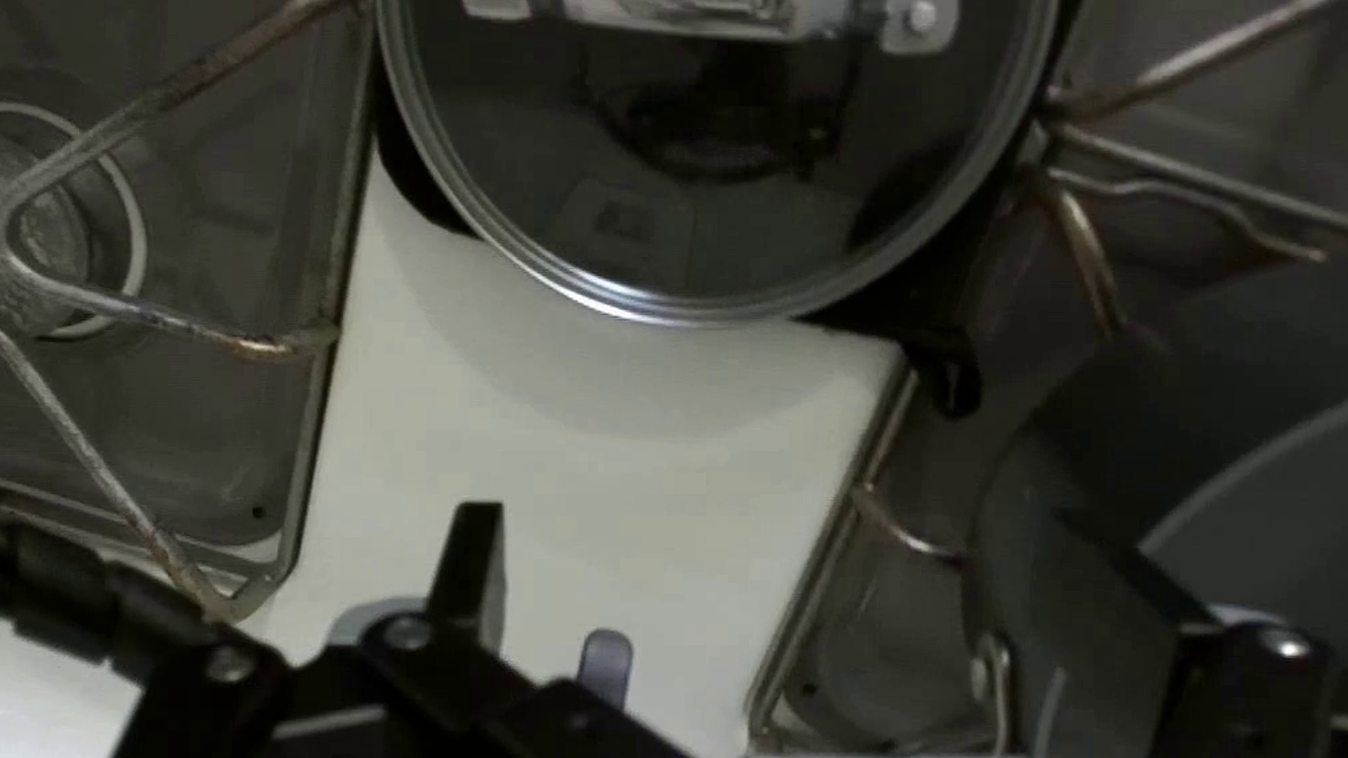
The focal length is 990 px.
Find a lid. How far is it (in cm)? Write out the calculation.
Location: (705, 175)
Edges: (416, 140), (1012, 140)
Size in the image = 1012 - 416 = 596 px
Real size ≈ 15.9 cm
Distance = focal length * real size / size in the image = 990 * 15.9 / 596 = 26.4 cm
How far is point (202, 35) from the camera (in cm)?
28.8
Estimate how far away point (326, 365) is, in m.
0.327
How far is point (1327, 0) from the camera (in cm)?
25.3
